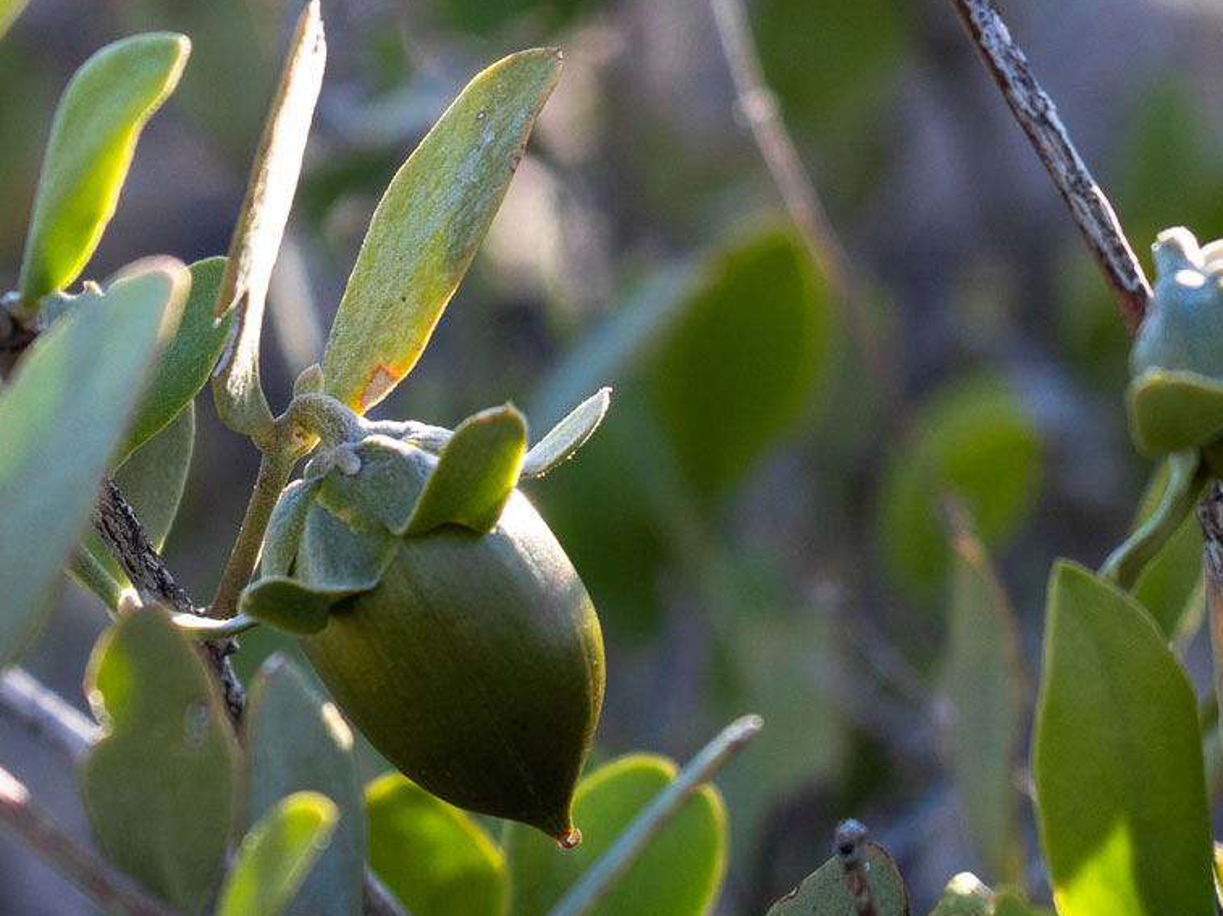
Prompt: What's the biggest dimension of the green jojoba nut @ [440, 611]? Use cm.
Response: 2.2 centimetres

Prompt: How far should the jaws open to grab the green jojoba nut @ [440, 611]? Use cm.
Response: 1.2 centimetres

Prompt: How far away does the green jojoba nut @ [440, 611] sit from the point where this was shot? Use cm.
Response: 11.8 centimetres

